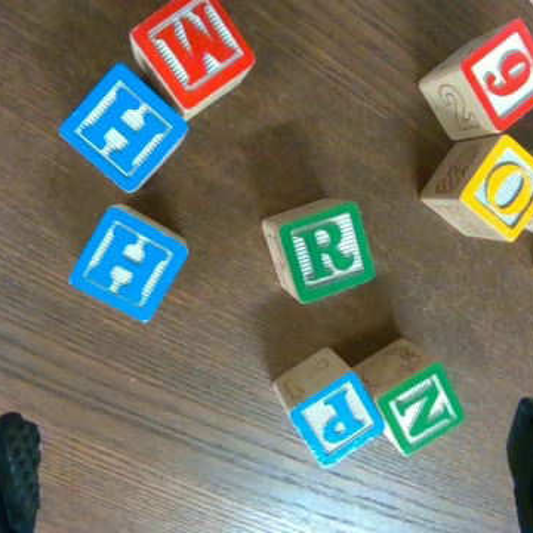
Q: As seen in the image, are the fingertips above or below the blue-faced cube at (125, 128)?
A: below
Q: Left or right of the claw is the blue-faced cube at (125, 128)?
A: left
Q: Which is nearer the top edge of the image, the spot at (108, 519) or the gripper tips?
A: the gripper tips
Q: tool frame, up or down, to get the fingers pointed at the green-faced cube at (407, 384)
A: down
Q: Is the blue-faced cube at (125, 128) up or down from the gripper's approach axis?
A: up
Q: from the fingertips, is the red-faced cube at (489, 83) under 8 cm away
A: no
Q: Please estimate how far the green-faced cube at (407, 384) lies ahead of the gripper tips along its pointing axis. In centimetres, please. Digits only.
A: 7.7
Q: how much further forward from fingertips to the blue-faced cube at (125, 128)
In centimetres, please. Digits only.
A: 8.7
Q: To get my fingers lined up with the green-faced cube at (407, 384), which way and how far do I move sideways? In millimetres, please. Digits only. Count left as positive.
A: -59
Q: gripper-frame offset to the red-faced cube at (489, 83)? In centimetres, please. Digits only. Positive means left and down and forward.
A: -8.5, -5.6, 11.5
